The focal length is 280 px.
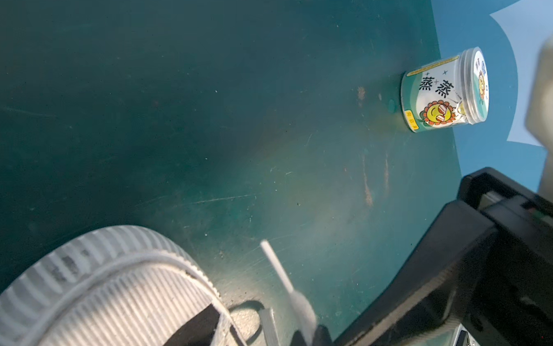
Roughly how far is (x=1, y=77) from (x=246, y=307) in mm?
161

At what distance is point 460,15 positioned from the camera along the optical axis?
1.422ft

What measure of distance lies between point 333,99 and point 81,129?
7.41 inches

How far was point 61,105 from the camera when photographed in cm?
13.2

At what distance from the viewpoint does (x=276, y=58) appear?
21.0cm

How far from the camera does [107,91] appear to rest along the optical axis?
142mm

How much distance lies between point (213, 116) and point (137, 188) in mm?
58

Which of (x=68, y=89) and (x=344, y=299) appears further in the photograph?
(x=344, y=299)

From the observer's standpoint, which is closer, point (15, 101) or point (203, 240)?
point (15, 101)

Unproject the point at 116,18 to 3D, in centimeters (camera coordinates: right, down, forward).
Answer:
(-7.6, -7.0, 14.6)

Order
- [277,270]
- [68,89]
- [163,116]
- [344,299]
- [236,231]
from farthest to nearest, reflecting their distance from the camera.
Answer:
[344,299] > [277,270] > [236,231] > [163,116] > [68,89]

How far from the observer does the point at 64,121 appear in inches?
5.20

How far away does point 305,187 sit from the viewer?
225 millimetres

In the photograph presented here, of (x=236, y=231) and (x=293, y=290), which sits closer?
(x=236, y=231)

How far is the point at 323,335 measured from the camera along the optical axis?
0.086m

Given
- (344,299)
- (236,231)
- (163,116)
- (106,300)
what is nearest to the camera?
(106,300)

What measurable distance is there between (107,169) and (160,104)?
0.040 meters

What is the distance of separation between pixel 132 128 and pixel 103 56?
33 millimetres

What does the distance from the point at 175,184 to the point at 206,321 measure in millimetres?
69

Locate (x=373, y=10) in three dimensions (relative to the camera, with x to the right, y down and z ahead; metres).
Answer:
(0.112, -0.174, 0.305)

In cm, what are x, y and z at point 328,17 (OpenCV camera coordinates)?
(5.0, -13.4, 25.2)

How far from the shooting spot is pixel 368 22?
0.977ft

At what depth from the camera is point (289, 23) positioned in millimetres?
220
